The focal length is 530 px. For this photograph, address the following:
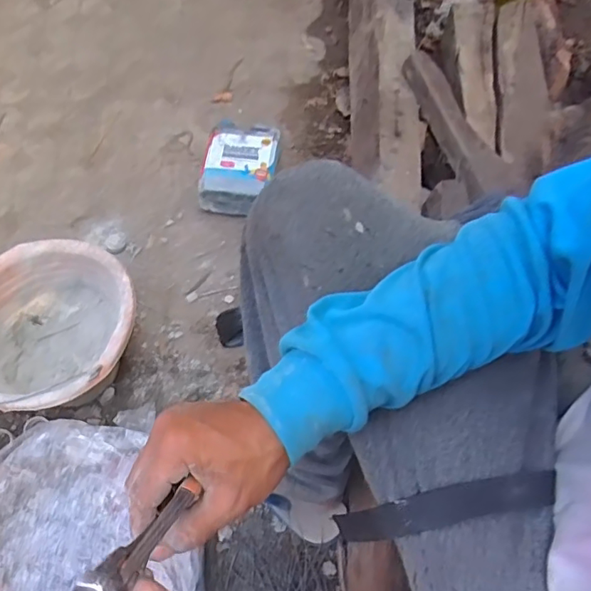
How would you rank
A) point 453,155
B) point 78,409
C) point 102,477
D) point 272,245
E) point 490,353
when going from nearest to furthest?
point 490,353 → point 272,245 → point 102,477 → point 78,409 → point 453,155

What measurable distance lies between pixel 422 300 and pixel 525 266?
64mm

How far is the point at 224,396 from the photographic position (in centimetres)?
81.1

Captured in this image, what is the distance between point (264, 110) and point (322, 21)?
25.7 centimetres

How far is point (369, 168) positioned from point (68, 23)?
0.772 meters

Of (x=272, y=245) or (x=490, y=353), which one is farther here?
(x=272, y=245)

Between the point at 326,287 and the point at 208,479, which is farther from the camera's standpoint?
the point at 326,287

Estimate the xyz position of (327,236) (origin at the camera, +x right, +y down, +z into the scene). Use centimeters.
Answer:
(1.8, -3.8, 41.3)

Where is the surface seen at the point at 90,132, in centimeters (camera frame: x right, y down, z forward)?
(-40.7, -30.4, 105.6)

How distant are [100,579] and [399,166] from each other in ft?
2.597

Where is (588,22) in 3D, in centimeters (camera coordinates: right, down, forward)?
(54.2, -49.7, 127.2)

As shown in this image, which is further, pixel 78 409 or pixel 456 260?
pixel 78 409

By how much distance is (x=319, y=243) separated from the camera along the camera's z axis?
41.1 centimetres

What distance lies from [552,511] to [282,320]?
0.813ft

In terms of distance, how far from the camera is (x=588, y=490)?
0.375 m

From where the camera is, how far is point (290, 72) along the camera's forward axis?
1.152m

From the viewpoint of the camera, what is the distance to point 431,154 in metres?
1.068

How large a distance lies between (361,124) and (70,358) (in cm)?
61.6

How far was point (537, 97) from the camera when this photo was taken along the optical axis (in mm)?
1043

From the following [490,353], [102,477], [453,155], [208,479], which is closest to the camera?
[208,479]

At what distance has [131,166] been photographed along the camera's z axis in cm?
103.9

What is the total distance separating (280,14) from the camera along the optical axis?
4.079 ft

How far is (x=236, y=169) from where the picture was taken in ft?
3.104
